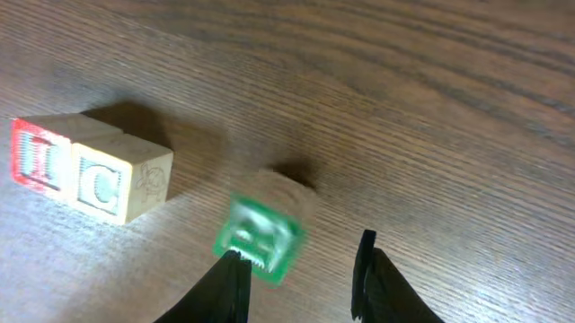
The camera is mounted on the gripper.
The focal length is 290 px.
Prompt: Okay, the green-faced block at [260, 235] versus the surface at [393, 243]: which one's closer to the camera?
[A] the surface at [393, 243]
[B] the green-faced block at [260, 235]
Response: B

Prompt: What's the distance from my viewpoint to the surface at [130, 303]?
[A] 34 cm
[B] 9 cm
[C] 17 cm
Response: C

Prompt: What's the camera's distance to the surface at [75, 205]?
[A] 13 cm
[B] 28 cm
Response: A

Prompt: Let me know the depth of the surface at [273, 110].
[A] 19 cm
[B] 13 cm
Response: B

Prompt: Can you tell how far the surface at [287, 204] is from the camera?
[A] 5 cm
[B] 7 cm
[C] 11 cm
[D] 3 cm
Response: C

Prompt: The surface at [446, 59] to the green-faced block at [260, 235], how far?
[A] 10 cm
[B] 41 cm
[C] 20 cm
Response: A

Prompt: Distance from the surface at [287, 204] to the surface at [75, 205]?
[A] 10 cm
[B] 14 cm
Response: A

